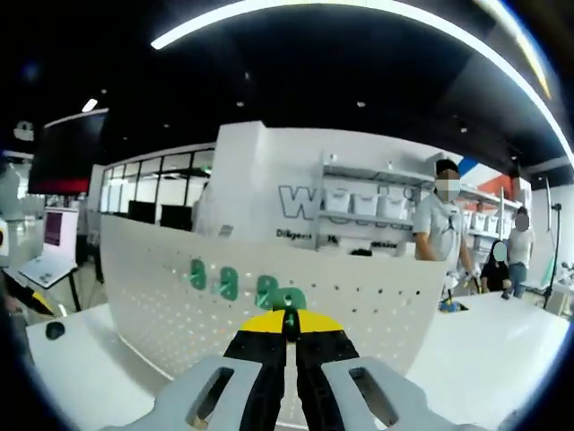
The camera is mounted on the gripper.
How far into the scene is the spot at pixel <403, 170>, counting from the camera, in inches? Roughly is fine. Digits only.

94

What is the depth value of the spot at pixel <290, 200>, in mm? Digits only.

2736

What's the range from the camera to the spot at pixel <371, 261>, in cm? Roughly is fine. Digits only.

19

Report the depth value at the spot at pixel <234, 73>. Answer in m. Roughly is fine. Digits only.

1.61

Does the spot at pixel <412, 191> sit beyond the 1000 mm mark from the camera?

yes

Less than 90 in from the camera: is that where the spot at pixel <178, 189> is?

no

